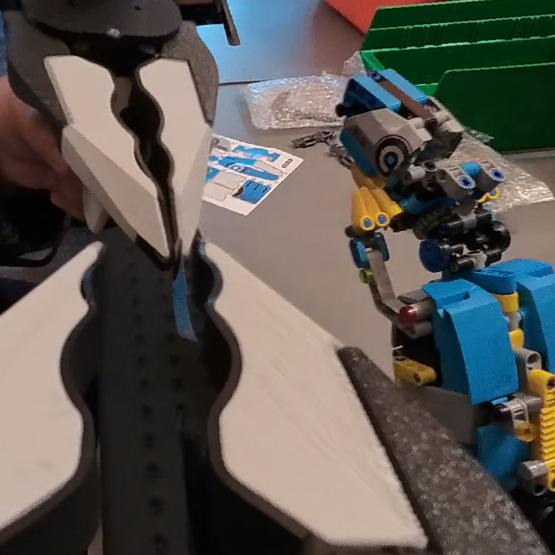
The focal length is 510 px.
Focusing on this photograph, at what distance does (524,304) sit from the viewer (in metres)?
0.257

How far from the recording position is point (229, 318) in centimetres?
10.3

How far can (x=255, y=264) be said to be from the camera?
1.590ft

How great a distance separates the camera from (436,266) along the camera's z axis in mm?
259

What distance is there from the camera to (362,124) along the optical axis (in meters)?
0.273

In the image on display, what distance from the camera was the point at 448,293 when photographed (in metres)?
0.250

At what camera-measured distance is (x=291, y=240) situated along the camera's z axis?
51.6cm

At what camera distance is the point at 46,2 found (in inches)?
8.17

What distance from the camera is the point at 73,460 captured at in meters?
0.067
